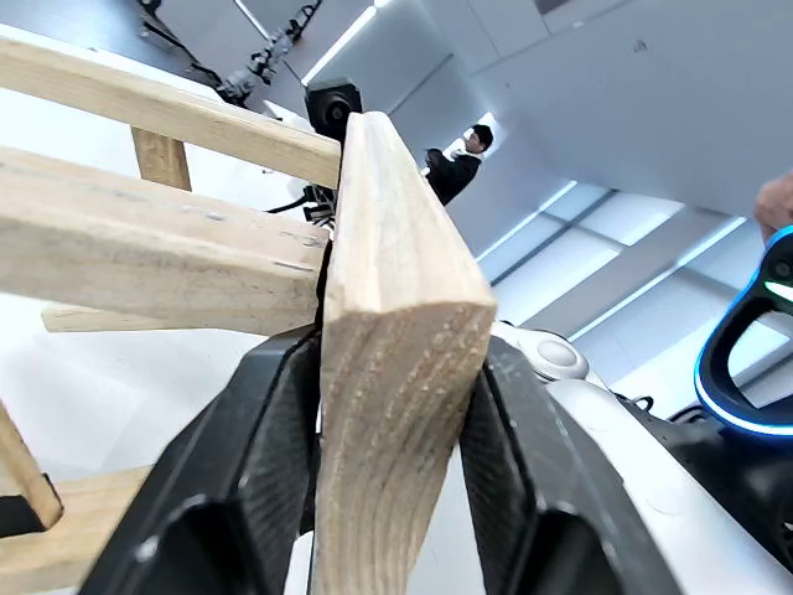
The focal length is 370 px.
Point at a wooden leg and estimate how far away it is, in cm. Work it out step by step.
Location: (409, 300)
Edge pixels: (322, 352), (481, 363)
Size in the image = sqrt((481 - 322)**2 + (363 - 352)**2) = 159 px
True size ~ 2.9 cm
Distance = focal length * true size / size in the image = 370 * 2.9 / 159 = 6.7 cm
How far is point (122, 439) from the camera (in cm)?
30.3
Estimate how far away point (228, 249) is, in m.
0.096
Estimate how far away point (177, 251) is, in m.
0.091
